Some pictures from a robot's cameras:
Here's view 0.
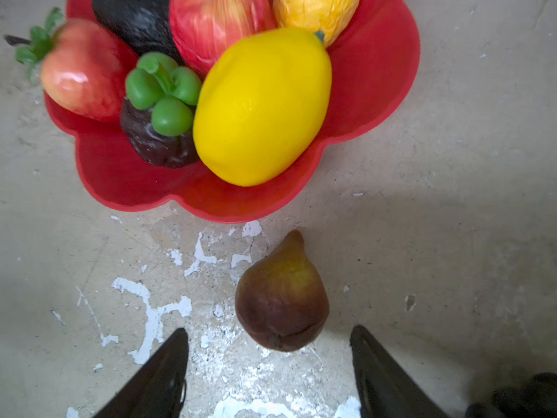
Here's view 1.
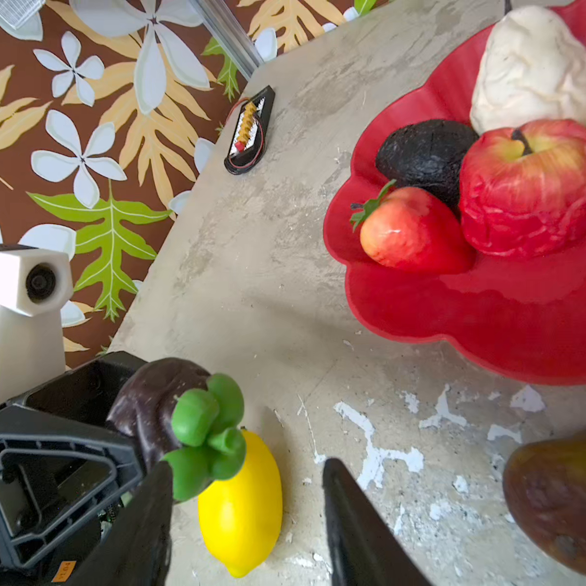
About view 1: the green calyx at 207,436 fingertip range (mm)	48
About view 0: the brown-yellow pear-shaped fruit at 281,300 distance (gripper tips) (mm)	25
